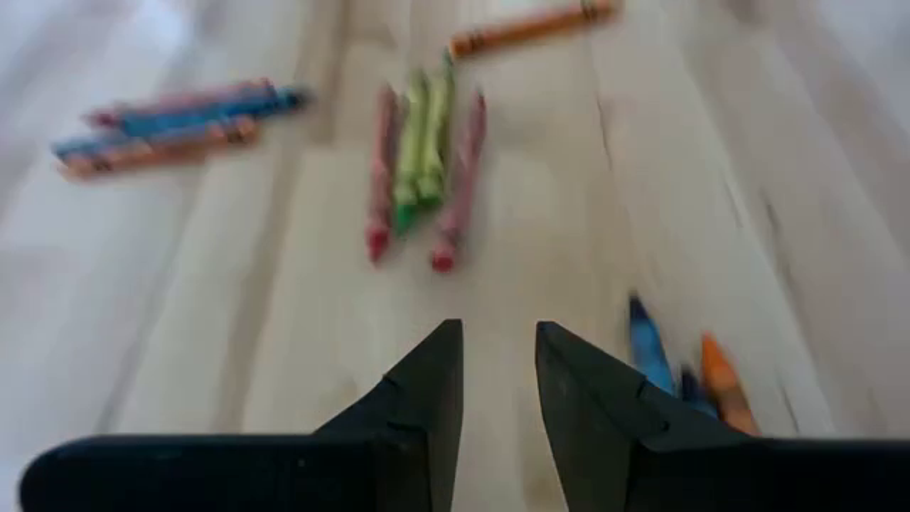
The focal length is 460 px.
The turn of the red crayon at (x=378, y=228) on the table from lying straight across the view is 88 degrees.
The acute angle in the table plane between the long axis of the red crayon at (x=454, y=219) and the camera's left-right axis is 78 degrees.
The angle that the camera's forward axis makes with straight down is 32 degrees.
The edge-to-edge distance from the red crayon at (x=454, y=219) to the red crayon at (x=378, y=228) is 18 mm.
